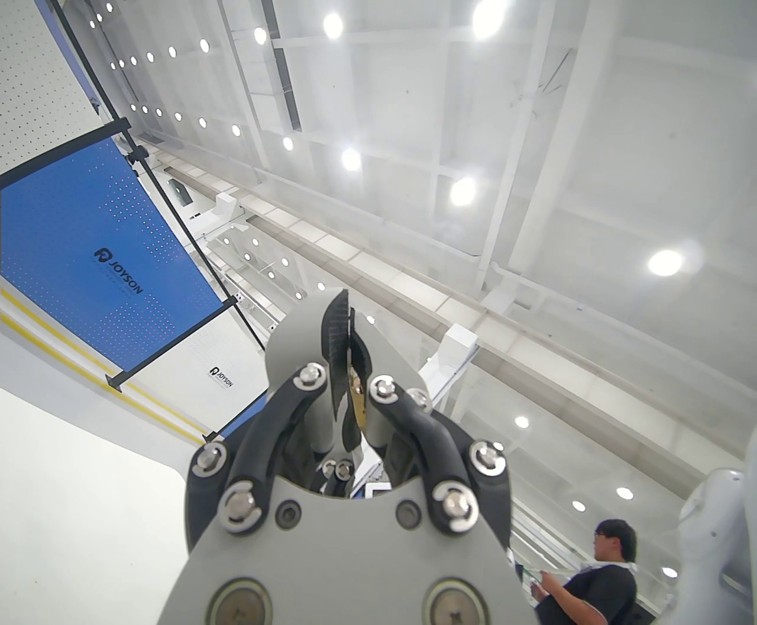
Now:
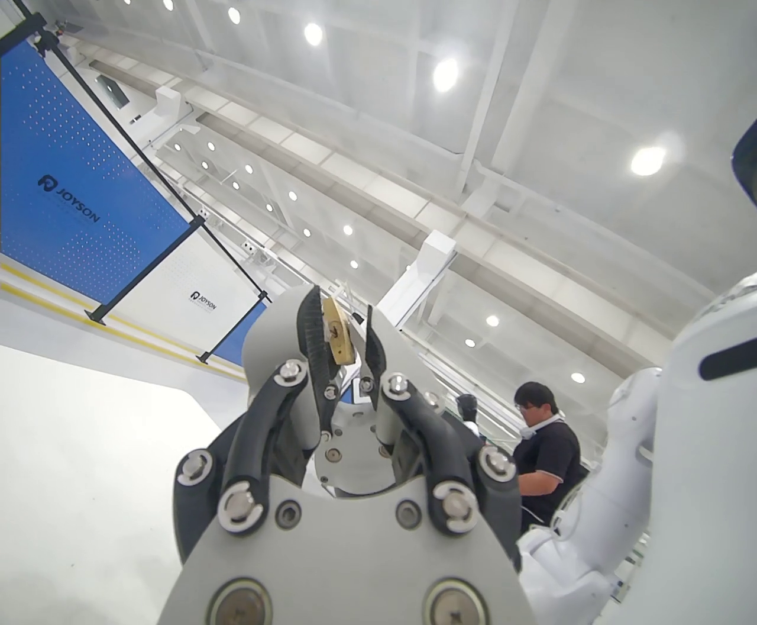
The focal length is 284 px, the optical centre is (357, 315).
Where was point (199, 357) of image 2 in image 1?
[205, 437]
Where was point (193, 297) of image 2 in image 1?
[212, 372]
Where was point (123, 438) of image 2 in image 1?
[97, 513]
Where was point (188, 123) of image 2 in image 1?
[239, 223]
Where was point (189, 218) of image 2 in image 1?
[224, 298]
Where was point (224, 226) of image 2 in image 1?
[255, 309]
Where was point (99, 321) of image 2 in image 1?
[117, 387]
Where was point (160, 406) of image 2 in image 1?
[147, 482]
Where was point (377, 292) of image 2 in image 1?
hidden
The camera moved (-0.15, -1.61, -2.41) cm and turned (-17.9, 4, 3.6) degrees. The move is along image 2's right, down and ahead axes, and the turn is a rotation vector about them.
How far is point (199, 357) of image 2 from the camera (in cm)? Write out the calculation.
In image 1: (205, 437)
Lens distortion: small
Without the rotation = (205, 437) rotated by (17.9, -4, -3.6) degrees = (198, 353)
Shift in y = 353 − 357 = -4 px, too small to triangulate
Estimated depth ≈ 297.4 cm
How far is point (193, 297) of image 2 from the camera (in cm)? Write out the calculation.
In image 1: (212, 372)
Lens distortion: small
Without the rotation = (212, 372) rotated by (17.9, -4, -3.6) degrees = (190, 293)
Shift in y = 293 − 297 = -4 px, too small to triangulate
Estimated depth ≈ 266.7 cm
